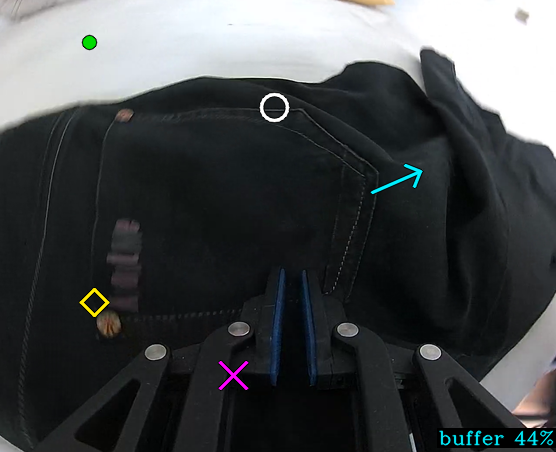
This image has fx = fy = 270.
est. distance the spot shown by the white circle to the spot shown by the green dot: 33 cm
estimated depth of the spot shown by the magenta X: 7 cm
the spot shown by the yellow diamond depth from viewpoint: 9 cm
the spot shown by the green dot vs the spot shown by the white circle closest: the spot shown by the white circle
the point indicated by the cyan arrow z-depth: 13 cm
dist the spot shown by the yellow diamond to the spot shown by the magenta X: 7 cm
